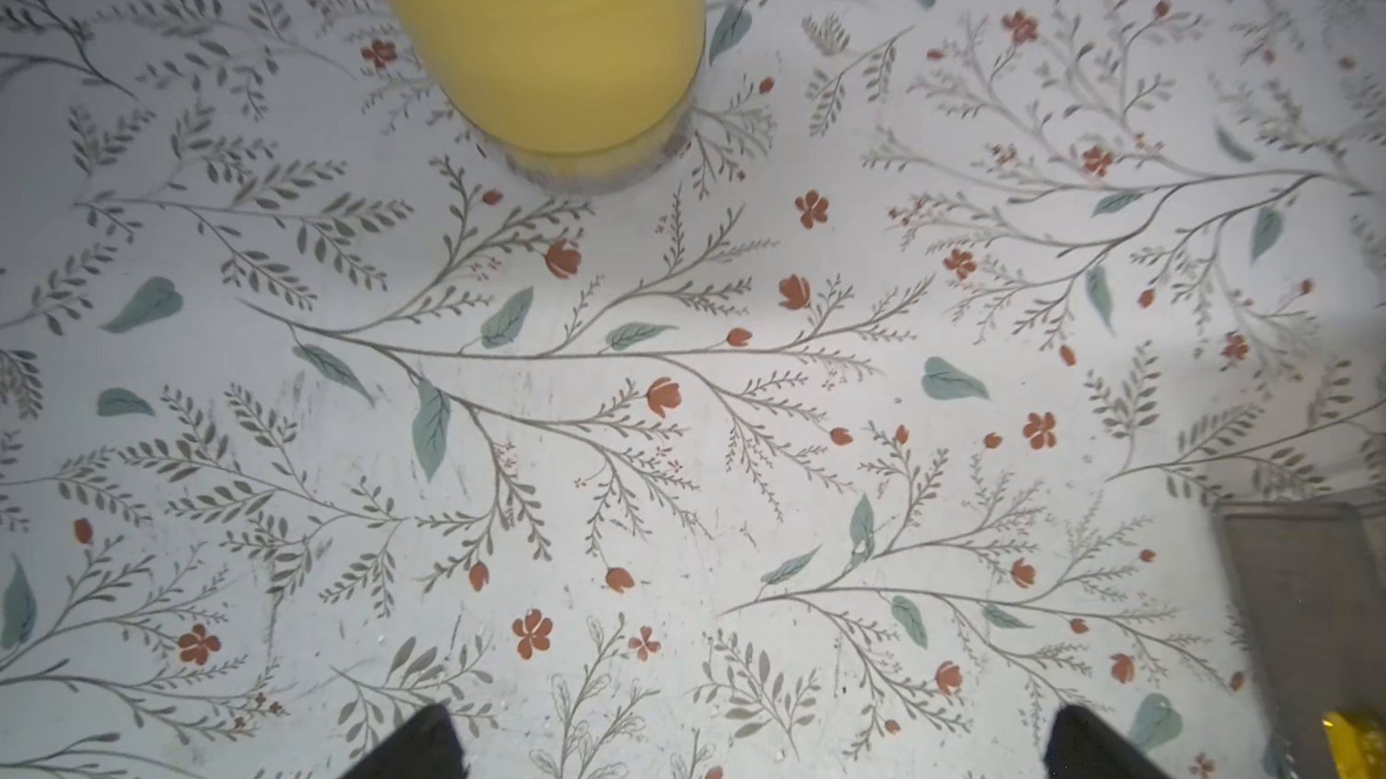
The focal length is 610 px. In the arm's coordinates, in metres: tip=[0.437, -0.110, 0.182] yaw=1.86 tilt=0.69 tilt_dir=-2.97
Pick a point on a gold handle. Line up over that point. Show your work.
Gold handle: at (1362, 751)
Where the gripper would land: (714, 609)
Offset right in the picture ≈ 0.223 m
Offset up in the picture ≈ -0.042 m
Picture right, in the arm's axes = (cos(yaw), sin(yaw)) = (cos(1.86), sin(1.86)) = (-0.285, 0.958)
Picture up, in the arm's axes = (-sin(yaw), cos(yaw)) = (-0.958, -0.285)
Move = offset right × picture right + offset up × picture up = 0.223 × (-0.285, 0.958) + (-0.042) × (-0.958, -0.285) = (-0.023, 0.226) m
Goal = tip + move = (0.437, -0.110) + (-0.023, 0.226) = (0.414, 0.116) m
Length of the move = √((-0.023)² + 0.226²) = 0.227 m
Already lined up (within 0.02 m)? 0.227 ≥ 0.02, so no
